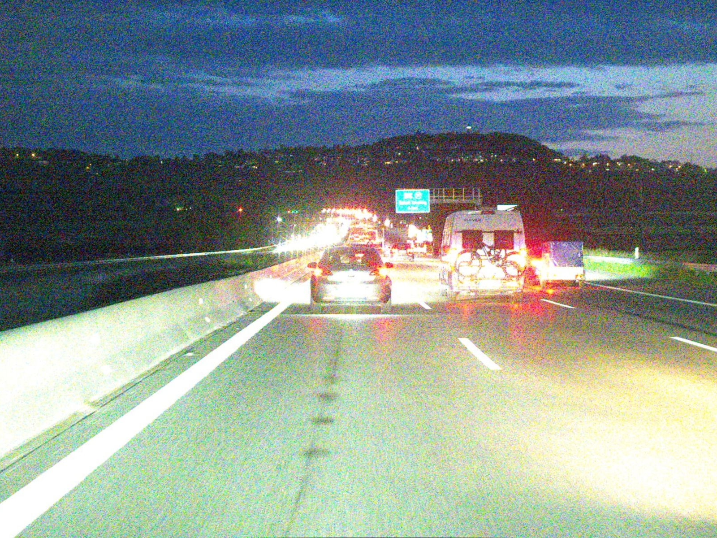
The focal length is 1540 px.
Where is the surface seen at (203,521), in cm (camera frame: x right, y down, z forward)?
(-85, 137, 842)

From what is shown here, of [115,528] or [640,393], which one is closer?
[115,528]

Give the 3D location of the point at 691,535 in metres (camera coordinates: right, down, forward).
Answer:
(1.76, 1.40, 8.10)

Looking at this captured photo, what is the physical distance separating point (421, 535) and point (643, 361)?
41.2ft

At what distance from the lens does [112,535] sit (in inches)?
315

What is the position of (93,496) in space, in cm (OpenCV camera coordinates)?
(-159, 136, 923)

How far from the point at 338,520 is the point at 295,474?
1.73 m

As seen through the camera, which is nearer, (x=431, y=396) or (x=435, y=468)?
(x=435, y=468)

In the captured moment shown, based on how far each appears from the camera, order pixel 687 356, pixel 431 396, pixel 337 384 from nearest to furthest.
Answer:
pixel 431 396
pixel 337 384
pixel 687 356

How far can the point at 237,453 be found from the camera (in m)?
11.1

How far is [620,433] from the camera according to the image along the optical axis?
12492 mm

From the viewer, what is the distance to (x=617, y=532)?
8237 millimetres

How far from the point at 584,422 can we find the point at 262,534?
18.8 feet

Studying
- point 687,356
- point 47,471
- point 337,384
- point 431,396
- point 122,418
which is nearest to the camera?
point 47,471

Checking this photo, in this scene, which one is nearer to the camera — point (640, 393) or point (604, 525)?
point (604, 525)

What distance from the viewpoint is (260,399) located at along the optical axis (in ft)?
48.9

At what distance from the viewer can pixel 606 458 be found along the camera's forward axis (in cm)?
1105

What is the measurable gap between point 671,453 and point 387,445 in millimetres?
2120

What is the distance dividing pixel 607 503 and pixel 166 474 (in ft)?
9.62

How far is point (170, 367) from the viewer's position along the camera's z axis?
61.1 feet

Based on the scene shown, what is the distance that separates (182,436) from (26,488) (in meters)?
2.60

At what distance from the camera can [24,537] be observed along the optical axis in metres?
7.95

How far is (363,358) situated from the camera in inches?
789
